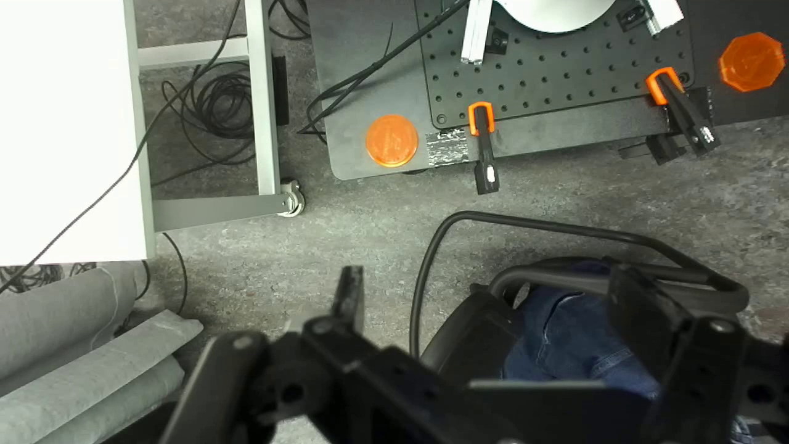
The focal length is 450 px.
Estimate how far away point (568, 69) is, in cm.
56.5
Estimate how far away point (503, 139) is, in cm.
58.3
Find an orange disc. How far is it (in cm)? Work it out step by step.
Pixel: (392, 139)
Endpoints: (365, 141), (418, 141)
Apparent size = 418 − 365 = 53 px
Actual size ≈ 7.1 cm
Depth = focal length × actual size / apparent size = 450 × 7.1 / 53 = 60.3 cm
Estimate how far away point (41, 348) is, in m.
1.048
